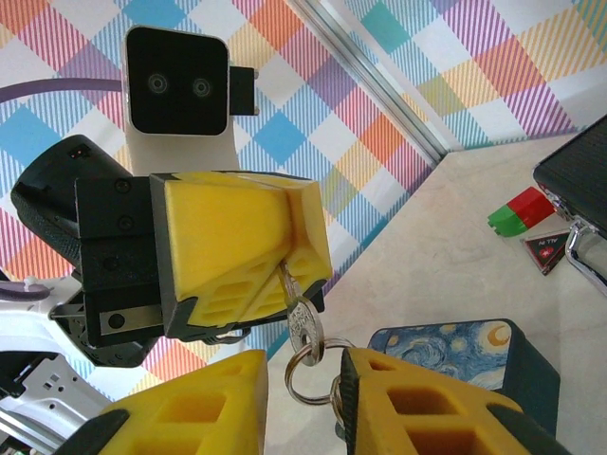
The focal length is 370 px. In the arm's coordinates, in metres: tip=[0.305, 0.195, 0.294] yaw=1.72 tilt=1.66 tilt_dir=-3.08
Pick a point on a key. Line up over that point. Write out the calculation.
Key: pixel (302, 315)
Going straight down, the gripper lands at: (305, 369)
Gap right in the picture ≈ 0.009 m
Gap up in the picture ≈ 0.004 m
Picture right, in the arm's axes = (cos(yaw), sin(yaw)) = (cos(1.72), sin(1.72)) = (-0.149, 0.989)
Picture up, in the arm's axes = (-sin(yaw), cos(yaw)) = (-0.989, -0.149)
Move = gap right × picture right + gap up × picture up = 0.009 × (-0.149, 0.989) + 0.004 × (-0.989, -0.149) = (-0.005, 0.008) m
Target = tip + move = (0.305, 0.195) + (-0.005, 0.008) = (0.300, 0.203) m
Length of the move = √((-0.005)² + 0.008²) = 0.009 m
Already lined up (within 0.02 m)? 0.009 < 0.02, so yes
